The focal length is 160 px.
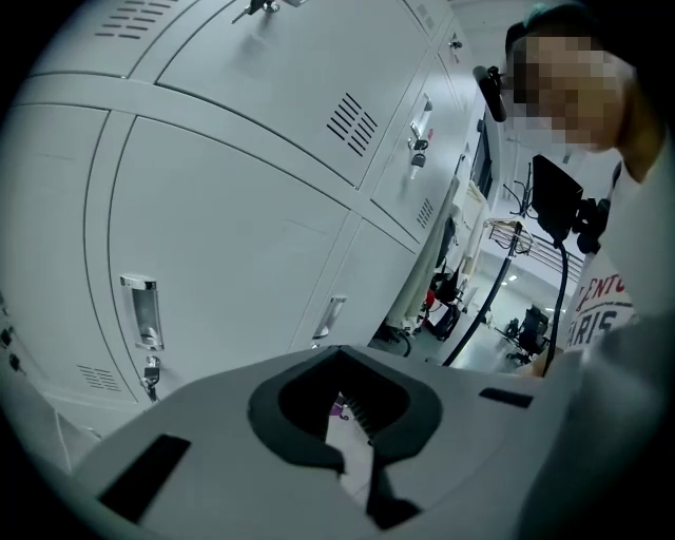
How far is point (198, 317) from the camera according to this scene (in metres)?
0.153

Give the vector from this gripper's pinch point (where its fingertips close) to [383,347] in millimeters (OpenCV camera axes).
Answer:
(324, 525, 972)

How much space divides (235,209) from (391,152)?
245 mm

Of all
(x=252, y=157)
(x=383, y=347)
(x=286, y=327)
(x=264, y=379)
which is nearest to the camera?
(x=264, y=379)

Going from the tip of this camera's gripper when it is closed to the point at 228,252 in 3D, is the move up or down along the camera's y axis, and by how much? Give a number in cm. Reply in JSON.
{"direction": "up", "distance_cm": 7.1}

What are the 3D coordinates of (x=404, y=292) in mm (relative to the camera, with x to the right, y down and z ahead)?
(368, 132, 845)

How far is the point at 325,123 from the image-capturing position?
145 millimetres

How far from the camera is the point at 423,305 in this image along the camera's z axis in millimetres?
1137

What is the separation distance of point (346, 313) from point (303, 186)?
26.6 cm

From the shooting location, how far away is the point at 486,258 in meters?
3.935

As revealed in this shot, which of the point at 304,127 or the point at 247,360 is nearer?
the point at 304,127

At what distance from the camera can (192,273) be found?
132 millimetres

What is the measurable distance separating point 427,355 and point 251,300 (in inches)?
62.63

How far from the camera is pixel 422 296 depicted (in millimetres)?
880

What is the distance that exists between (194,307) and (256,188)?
0.498 feet

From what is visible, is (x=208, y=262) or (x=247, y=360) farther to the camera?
(x=247, y=360)

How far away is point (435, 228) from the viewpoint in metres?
0.809

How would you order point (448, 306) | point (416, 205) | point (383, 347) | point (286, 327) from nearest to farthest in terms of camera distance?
point (286, 327)
point (416, 205)
point (383, 347)
point (448, 306)

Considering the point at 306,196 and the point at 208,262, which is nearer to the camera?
the point at 208,262

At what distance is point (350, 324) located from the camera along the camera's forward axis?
1.231ft

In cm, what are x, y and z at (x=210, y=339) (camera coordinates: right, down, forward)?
(-17.3, 9.5, 17.2)

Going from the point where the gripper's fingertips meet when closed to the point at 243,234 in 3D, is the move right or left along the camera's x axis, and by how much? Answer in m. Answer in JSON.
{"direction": "left", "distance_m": 0.108}

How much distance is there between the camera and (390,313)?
2.856ft

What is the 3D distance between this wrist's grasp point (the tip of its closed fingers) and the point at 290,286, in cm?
13.6

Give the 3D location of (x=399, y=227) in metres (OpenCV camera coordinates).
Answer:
(0.129, -0.089, 0.319)

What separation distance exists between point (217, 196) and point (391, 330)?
1.274 metres

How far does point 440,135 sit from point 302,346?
0.574 metres
